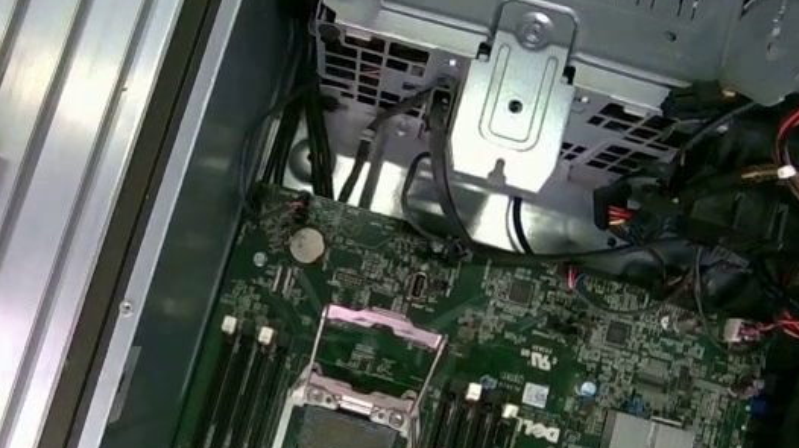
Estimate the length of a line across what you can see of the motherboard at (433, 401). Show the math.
True size: about 30.5 cm
Opposite edges: (195, 376), (744, 434)
Size in pixels = sqrt((744 - 195)^2 + (434 - 376)^2) = 552 px
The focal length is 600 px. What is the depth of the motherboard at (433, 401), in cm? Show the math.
Distance = focal length * true size / size in pixels = 600 * 30.5 / 552 = 33.2 cm
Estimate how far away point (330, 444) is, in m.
0.329
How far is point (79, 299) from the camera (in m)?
0.364
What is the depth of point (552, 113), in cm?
26.5
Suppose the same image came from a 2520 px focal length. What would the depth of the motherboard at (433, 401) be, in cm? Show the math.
Distance = focal length * true size / size in pixels = 2520 * 30.5 / 552 = 139.2 cm
